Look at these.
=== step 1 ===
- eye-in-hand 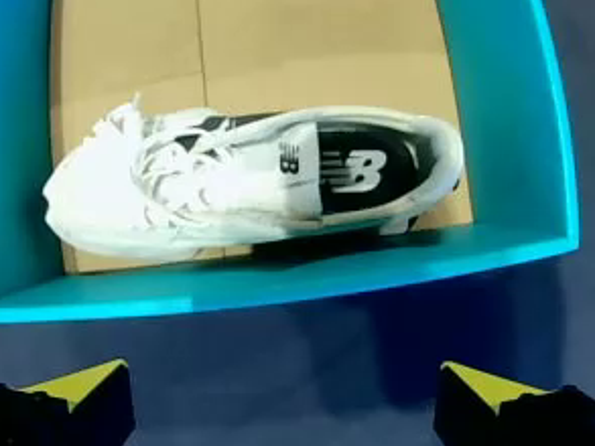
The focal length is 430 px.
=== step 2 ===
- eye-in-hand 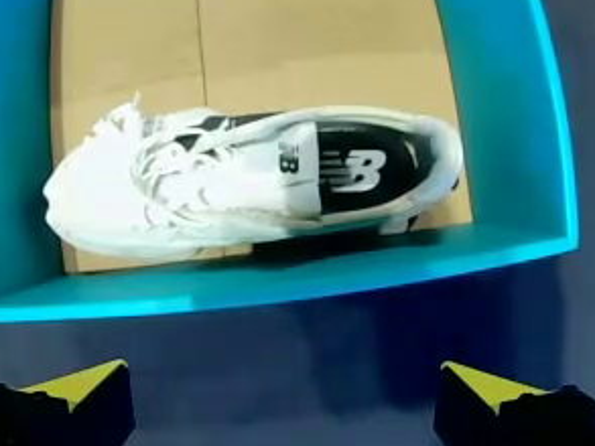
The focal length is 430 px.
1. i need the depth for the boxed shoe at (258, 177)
23.8 centimetres
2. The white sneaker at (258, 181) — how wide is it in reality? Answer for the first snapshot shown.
7.6 centimetres
